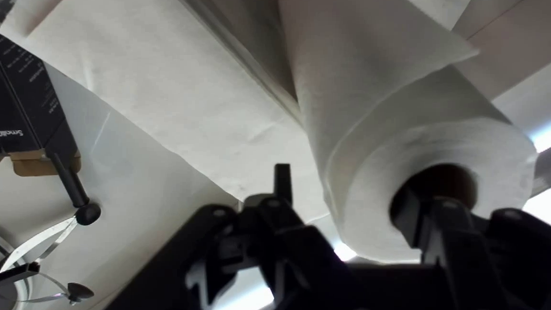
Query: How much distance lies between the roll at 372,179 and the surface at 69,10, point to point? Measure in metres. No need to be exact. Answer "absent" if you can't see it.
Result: 0.17 m
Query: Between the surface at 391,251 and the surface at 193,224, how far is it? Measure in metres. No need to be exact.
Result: 0.11 m
